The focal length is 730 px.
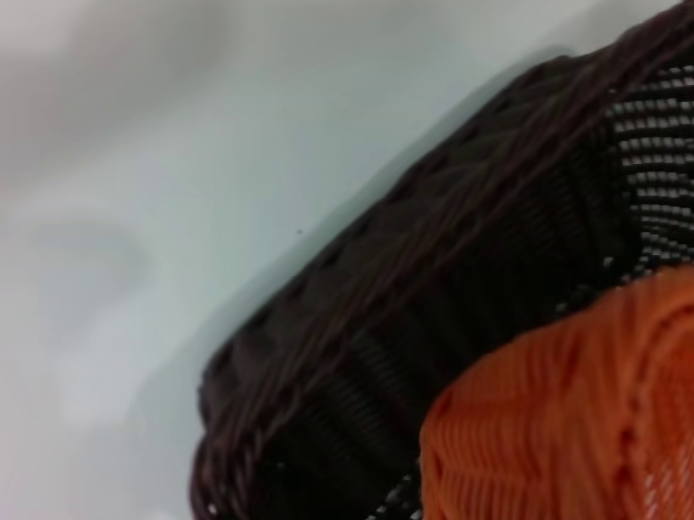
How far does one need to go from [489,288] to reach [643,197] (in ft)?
0.33

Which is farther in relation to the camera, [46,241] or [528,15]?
[528,15]

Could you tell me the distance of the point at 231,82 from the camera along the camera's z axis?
291 millimetres

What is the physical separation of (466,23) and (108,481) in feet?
0.85

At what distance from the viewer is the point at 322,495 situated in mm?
362

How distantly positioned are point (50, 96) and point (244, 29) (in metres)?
0.08

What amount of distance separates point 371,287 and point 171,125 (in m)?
0.10

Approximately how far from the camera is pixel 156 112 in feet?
0.92

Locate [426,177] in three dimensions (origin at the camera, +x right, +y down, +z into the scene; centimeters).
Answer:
(3.5, -3.6, 32.6)

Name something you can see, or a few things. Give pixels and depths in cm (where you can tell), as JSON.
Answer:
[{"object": "orange basket", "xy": [581, 427]}, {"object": "brown basket", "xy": [447, 305], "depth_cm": 36.5}]

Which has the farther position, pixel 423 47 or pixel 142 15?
pixel 423 47

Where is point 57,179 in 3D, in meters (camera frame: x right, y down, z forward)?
(-0.104, -0.029, 0.269)

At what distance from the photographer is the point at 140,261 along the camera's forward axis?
0.29 metres

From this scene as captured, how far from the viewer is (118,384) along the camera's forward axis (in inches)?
12.06

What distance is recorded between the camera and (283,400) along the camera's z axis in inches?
9.21

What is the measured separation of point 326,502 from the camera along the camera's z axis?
365mm

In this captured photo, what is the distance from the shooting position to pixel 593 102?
0.28 metres
